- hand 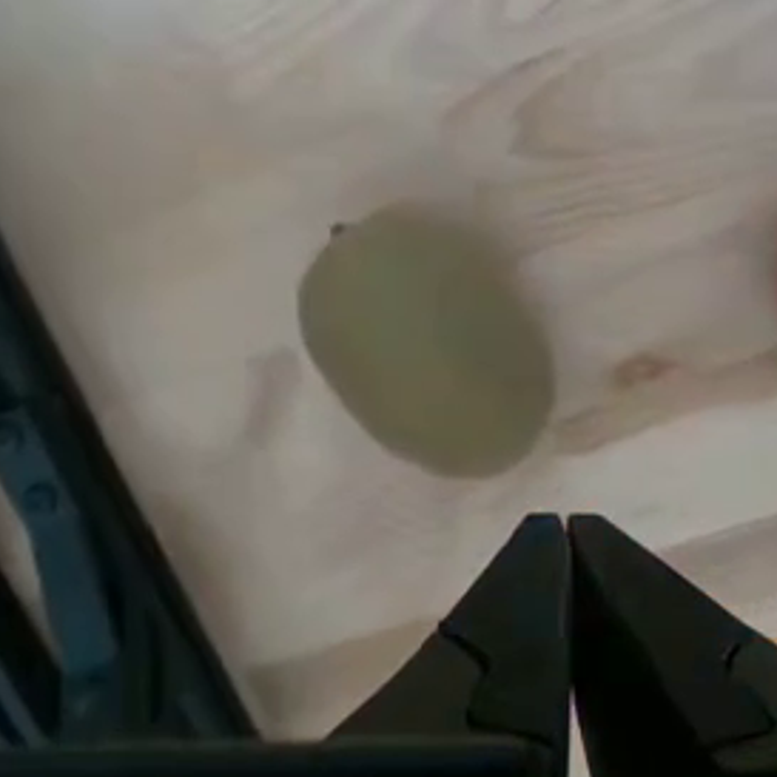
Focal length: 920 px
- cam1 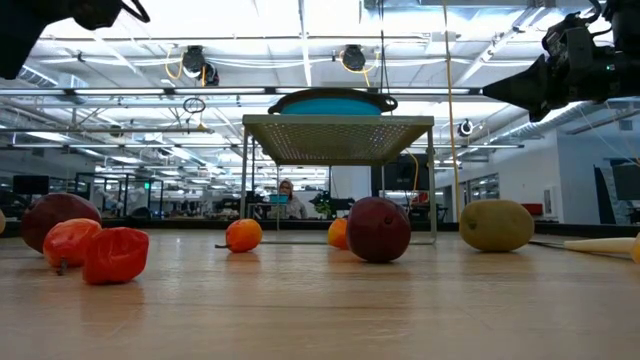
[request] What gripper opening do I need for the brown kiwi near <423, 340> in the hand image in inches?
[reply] Approximately 2.0 inches.
